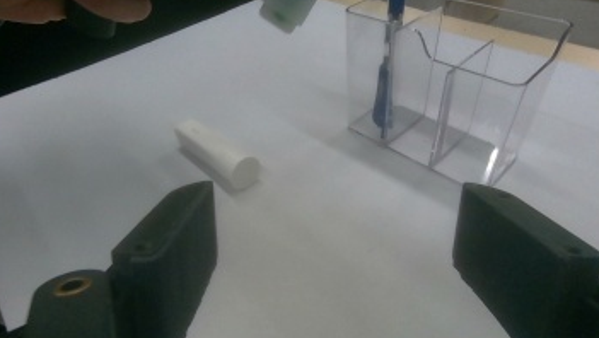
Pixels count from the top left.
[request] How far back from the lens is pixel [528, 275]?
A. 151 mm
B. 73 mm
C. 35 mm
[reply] B. 73 mm
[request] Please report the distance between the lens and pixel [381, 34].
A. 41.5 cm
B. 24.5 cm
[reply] B. 24.5 cm
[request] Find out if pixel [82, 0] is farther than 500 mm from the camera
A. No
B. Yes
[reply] A. No
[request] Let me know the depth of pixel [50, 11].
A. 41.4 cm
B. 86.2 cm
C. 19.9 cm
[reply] C. 19.9 cm
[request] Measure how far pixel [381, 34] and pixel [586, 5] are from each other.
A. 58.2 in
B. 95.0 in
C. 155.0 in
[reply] B. 95.0 in
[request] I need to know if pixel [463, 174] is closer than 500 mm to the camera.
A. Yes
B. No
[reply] A. Yes
